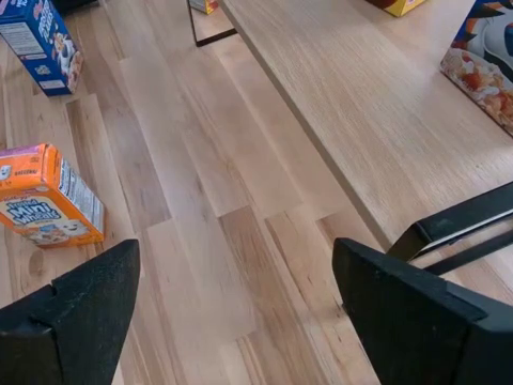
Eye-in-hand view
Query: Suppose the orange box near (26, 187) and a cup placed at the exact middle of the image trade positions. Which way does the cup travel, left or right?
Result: left
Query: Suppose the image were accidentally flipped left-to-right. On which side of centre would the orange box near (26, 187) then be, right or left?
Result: right
